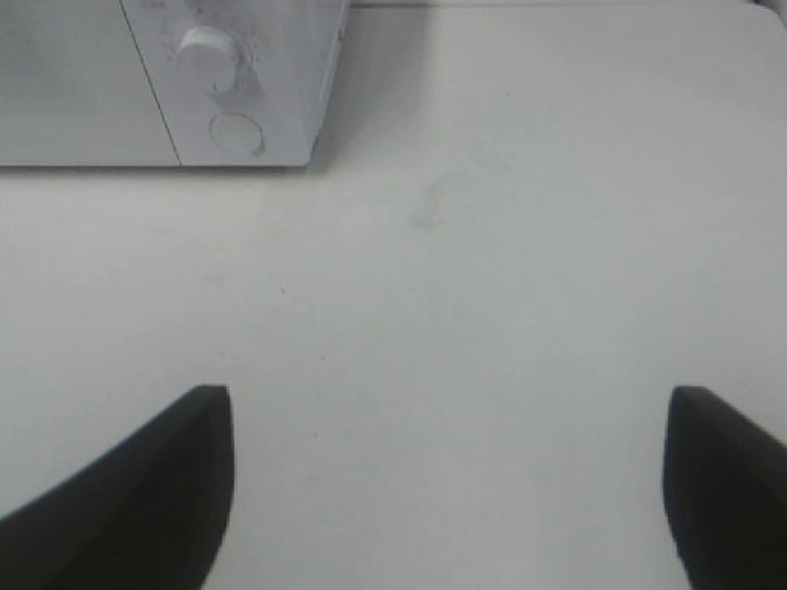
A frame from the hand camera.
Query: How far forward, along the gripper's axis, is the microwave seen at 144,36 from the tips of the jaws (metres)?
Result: The approach-axis offset between the TCP and the microwave seen at 144,36 is 0.381 m.
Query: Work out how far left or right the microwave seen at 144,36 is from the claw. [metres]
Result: Compared with the fingertips, the microwave seen at 144,36 sits off to the side by 0.180 m to the left.
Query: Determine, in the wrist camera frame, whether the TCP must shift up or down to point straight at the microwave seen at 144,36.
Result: As shown by the wrist cam, the gripper reaches the microwave seen at 144,36 in aim by moving up.
